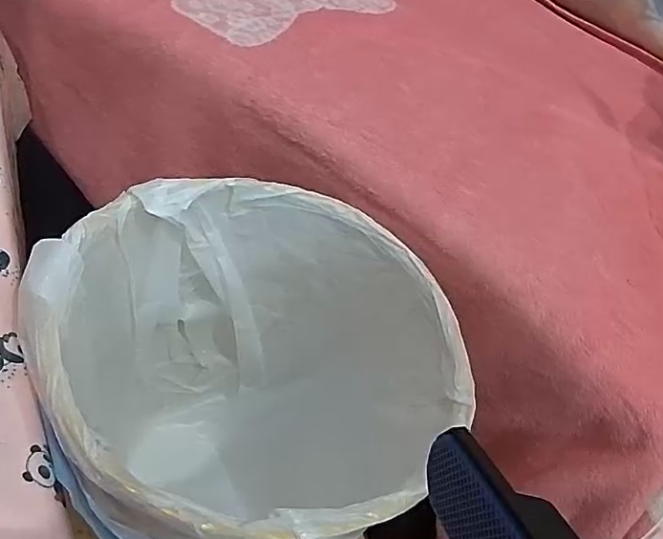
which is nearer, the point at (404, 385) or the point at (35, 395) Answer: The point at (35, 395) is nearer the lens.
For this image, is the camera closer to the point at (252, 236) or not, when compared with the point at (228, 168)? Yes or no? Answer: yes
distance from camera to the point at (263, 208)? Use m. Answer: Close to 0.397 m.
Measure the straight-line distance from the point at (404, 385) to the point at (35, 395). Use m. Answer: I get 0.233 m.
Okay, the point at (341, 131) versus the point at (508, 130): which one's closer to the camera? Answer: Pretty sure it's the point at (341, 131).
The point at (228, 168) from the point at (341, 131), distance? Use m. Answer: Around 0.106 m.
